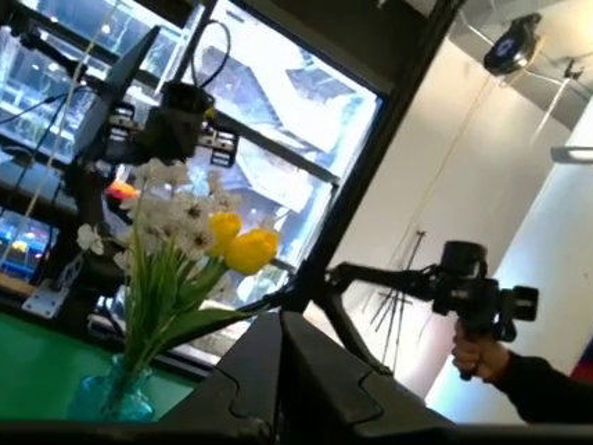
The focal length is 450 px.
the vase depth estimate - 46.9cm
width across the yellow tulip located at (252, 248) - 4.6cm
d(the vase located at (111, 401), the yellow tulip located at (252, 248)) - 23.0cm
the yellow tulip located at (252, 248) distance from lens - 38.9cm
